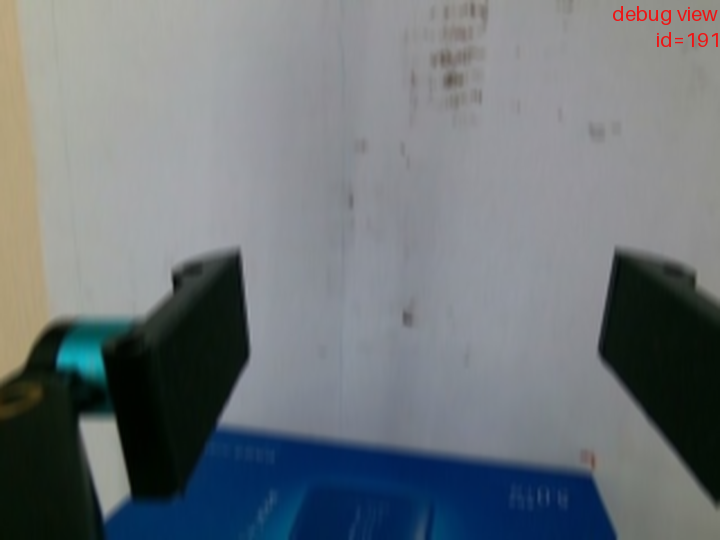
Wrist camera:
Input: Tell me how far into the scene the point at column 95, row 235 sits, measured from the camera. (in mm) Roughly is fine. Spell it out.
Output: Three hundred twenty-one millimetres
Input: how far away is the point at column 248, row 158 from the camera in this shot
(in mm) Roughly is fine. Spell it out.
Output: Two hundred ninety millimetres
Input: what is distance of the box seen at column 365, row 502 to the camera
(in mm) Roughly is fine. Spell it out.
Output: Two hundred fifty-two millimetres
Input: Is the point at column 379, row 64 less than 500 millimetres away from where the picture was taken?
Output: Yes
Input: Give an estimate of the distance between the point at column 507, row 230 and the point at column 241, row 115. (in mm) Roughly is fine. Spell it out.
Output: One hundred sixty-six millimetres
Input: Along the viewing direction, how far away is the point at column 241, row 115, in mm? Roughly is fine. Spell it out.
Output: Two hundred eighty-seven millimetres
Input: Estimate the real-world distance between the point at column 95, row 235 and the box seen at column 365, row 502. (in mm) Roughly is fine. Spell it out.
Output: Two hundred thirty-five millimetres
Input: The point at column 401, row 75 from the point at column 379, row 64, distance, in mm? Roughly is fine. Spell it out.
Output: Fourteen millimetres
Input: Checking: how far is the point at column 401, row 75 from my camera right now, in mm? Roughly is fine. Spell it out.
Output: Two hundred sixty-four millimetres
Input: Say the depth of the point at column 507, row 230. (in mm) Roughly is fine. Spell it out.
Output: Two hundred sixty-seven millimetres
